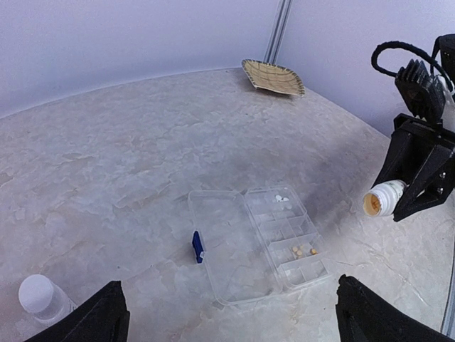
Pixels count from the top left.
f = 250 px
Operator: If I put my fingers on the right side of the white cap at <37, 288>, from the camera's view, are they between the white cap at <37, 288> and the bottle at <381, 199>?
Robot: yes
Operator: Measuring horizontal pixel position from the image's left edge, is the white cap at <37, 288> farther from that edge than the bottle at <381, 199>?
Robot: no
Operator: Suppose a depth sensor's output is colored so far things are bright and near things are dark. Which of the white cap at <37, 288> or the bottle at <381, 199> shows up brighter?
Robot: the bottle
